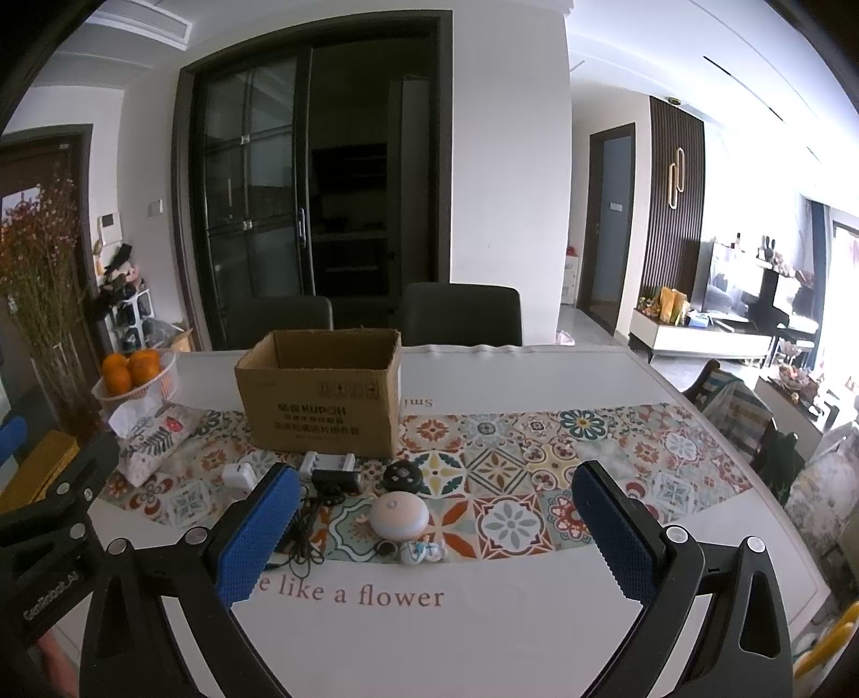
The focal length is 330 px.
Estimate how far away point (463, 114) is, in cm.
119.6
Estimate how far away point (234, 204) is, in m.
1.423
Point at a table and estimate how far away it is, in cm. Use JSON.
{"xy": [537, 634], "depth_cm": 24.2}
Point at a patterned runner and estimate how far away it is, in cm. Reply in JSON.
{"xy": [510, 484], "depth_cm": 43.8}
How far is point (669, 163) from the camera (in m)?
1.805
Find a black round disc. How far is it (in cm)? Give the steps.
Position in the image: (404, 475)
Endpoints: (383, 474), (423, 477)
Size in pixels = √((423 - 383)² + (477 - 474)²) = 40 px
True size ≈ 5.4 cm
Depth = focal length · true size / size in pixels = 330 · 5.4 / 40 = 44.6 cm
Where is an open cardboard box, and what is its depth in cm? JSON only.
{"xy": [322, 414], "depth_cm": 43.4}
